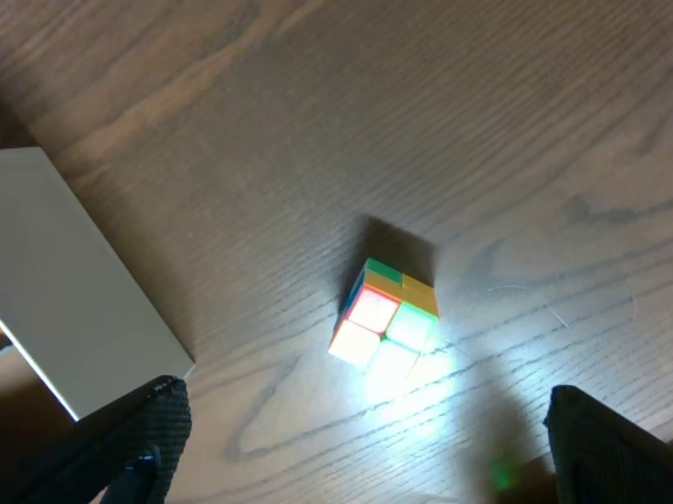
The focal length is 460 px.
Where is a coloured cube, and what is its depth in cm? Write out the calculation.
Pixel: (386, 326)
Edge pixels: (367, 365), (409, 278)
Size in the image = sqrt((409 - 367)^2 + (365 - 278)^2) = 97 px
Actual size: about 6.1 cm
Depth = focal length * actual size / size in the image = 460 * 6.1 / 97 = 28.9 cm
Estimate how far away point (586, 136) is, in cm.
27.4
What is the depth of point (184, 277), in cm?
32.0
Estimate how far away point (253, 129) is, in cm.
28.8
